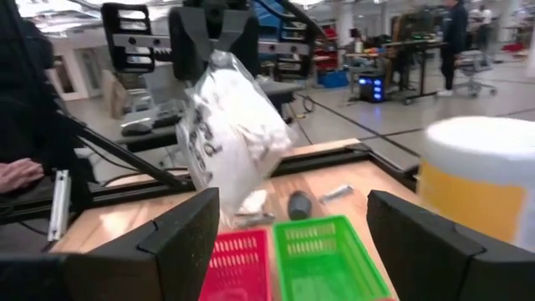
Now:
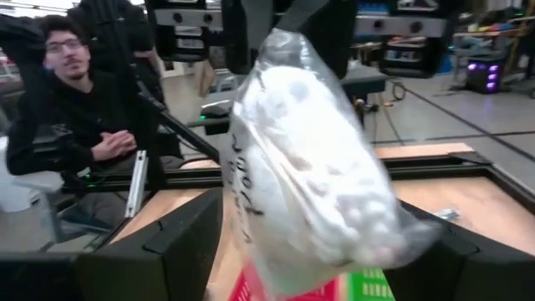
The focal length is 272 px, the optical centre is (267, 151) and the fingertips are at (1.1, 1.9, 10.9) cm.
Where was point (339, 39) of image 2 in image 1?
[249, 58]
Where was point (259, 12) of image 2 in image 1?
[201, 38]
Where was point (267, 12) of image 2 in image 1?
[206, 39]
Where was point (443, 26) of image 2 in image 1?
[307, 48]
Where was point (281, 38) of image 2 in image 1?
[220, 54]
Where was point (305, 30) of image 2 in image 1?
[232, 51]
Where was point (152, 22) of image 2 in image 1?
[110, 44]
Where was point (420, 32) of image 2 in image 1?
[296, 52]
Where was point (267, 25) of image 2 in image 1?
[208, 47]
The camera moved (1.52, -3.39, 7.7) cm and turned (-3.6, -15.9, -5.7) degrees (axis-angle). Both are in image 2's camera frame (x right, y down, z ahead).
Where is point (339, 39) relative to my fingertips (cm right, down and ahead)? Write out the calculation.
Match in image 1: (249, 58)
Lens distortion: small
With the camera's turn undone = (249, 58) rotated by (3.6, 15.9, 5.7) degrees = (337, 38)
Shift in x = 337 − 339 = -2 px, too small to triangulate
Depth by eye ≈ 14.9 cm
Right of the camera = (x − centre x) × depth / focal length = (339 − 267) × 14.9 / 272 = 3.9 cm
Down from the camera = (y − centre y) × depth / focal length = (39 − 151) × 14.9 / 272 = -6.1 cm
Offset = (right, down, depth) − fingertips = (3.9, -6.1, 14.9) − (1.1, 1.9, 10.9) = (2.8, -8.0, 4.0) cm
Would closing now pinch that exact spot? no
